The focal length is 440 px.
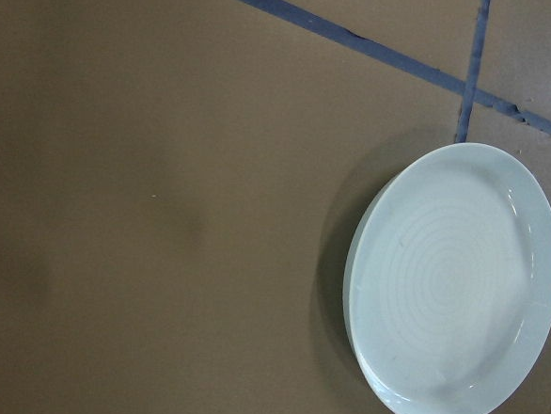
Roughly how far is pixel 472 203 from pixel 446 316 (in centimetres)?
8.1

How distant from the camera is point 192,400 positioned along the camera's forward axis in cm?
23.4

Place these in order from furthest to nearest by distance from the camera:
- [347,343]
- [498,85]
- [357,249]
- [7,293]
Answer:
1. [498,85]
2. [347,343]
3. [357,249]
4. [7,293]

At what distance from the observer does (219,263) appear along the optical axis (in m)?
0.236

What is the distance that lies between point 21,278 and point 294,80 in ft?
0.560

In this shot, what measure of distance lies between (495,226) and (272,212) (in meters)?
0.177

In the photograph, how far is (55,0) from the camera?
0.196 meters

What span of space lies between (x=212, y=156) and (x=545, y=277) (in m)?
0.271

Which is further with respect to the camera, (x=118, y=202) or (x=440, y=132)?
(x=440, y=132)

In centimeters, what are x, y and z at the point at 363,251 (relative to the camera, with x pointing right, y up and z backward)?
(5.4, -2.8, -26.9)

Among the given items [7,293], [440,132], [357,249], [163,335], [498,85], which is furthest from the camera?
[498,85]

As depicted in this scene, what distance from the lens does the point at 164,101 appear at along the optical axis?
0.218m

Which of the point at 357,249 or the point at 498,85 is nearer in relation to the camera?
the point at 357,249

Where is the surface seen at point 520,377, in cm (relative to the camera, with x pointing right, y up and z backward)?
(18.1, -12.6, -32.1)

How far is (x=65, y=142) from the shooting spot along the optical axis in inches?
7.92

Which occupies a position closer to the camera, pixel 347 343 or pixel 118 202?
pixel 118 202

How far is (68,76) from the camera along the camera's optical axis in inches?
7.88

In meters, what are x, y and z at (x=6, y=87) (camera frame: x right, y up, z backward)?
(-0.117, 0.052, -0.190)

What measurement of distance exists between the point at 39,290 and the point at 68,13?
0.416 ft

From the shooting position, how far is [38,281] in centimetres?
20.0

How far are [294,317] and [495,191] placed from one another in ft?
0.573

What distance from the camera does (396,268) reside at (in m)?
0.283

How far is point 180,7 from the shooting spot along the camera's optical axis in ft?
0.718
